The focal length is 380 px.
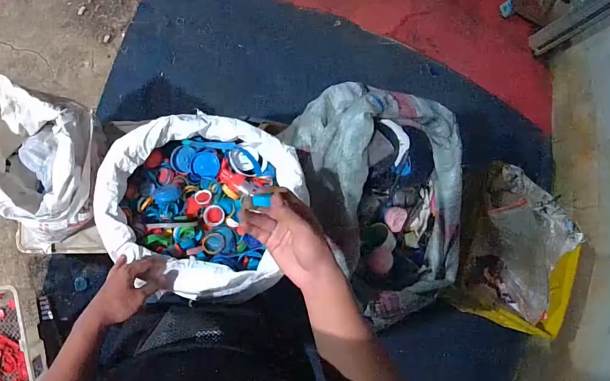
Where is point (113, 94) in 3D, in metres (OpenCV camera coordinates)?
(-0.734, -0.394, 1.308)

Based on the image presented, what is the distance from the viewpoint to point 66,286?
121.4cm

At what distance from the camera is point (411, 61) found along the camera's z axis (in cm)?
177.1

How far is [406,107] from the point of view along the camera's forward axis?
2.792 feet

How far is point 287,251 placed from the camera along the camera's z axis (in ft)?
1.660

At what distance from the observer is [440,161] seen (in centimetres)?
91.3

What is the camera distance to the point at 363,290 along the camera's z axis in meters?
0.789

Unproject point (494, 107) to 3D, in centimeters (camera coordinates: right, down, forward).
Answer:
(78.3, -32.3, 134.3)

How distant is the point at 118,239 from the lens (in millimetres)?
578

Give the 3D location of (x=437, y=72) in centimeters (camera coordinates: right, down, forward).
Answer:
(71.7, -59.0, 179.8)

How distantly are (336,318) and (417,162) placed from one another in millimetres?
573

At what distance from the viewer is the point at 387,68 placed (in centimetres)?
172.9

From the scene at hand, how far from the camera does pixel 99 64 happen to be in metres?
1.291

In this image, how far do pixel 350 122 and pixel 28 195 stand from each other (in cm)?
70.1

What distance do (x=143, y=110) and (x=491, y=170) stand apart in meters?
1.266

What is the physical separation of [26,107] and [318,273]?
65.3cm
